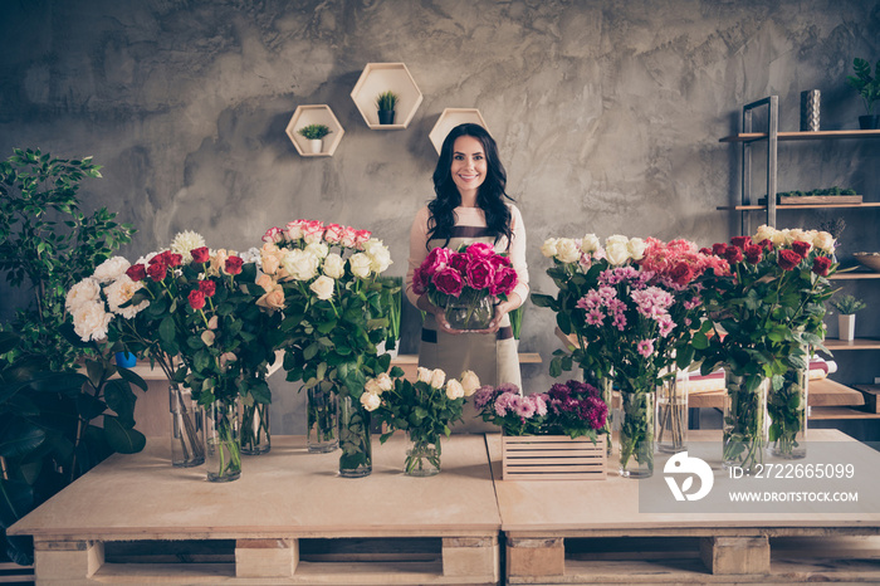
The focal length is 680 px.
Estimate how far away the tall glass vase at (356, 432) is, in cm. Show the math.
Opposite edges: (349, 395), (351, 477)
True size ≈ 18.6 cm
Apparent size = sqrt((351 - 349)^2 + (477 - 395)^2) = 82 px
Depth = focal length * true size / apparent size = 680 * 18.6 / 82 = 154.2 cm
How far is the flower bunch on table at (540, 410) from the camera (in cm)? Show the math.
Opposite edges: (473, 404), (608, 410)
True size ≈ 30.2 cm
Apparent size = sqrt((608 - 473)^2 + (410 - 404)^2) = 135 px
Depth = focal length * true size / apparent size = 680 * 30.2 / 135 = 152.1 cm
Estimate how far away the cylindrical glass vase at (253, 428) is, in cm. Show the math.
Opposite edges: (256, 403), (255, 454)
True size ≈ 13.3 cm
Apparent size = sqrt((256 - 255)^2 + (454 - 403)^2) = 51 px
Depth = focal length * true size / apparent size = 680 * 13.3 / 51 = 177.3 cm
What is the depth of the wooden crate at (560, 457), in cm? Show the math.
Opposite edges: (502, 457), (607, 457)
True size ≈ 23.5 cm
Apparent size = 607 - 502 = 105 px
Depth = focal length * true size / apparent size = 680 * 23.5 / 105 = 152.2 cm
